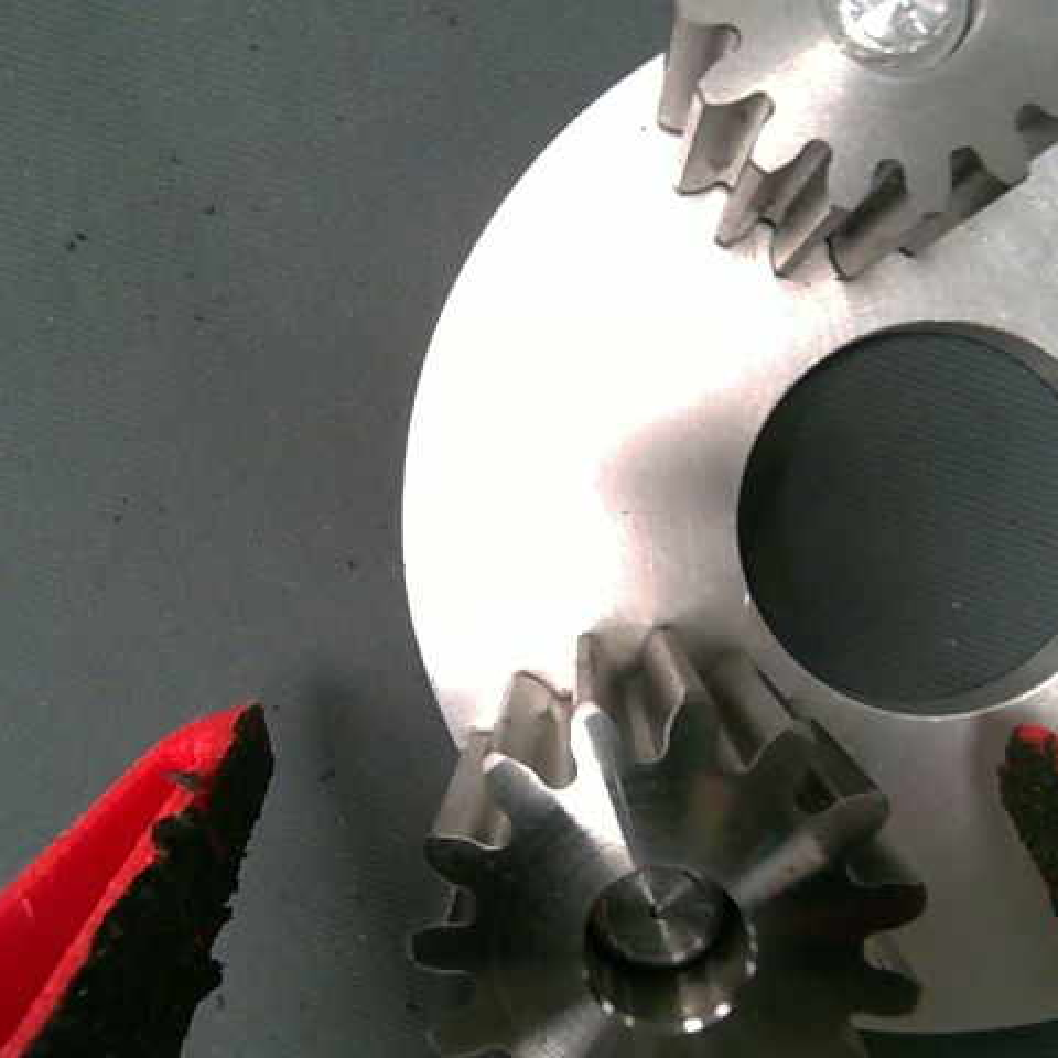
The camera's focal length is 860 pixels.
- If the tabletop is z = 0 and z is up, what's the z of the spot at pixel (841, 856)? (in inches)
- Its height is 1.5 inches.
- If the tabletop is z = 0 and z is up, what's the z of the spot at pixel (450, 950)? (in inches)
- It's 1.6 inches up.
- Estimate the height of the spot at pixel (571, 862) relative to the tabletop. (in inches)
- It's 1.6 inches up.
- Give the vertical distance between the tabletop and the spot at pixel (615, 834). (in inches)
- Its height is 1.6 inches.
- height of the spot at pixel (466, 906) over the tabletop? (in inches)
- It's 1.5 inches up.
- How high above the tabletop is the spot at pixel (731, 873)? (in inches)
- It's 1.6 inches up.
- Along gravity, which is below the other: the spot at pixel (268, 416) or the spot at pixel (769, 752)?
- The spot at pixel (268, 416) is lower.
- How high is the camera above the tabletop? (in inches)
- It's 4.7 inches up.
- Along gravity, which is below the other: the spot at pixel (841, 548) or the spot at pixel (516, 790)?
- It's the spot at pixel (841, 548).
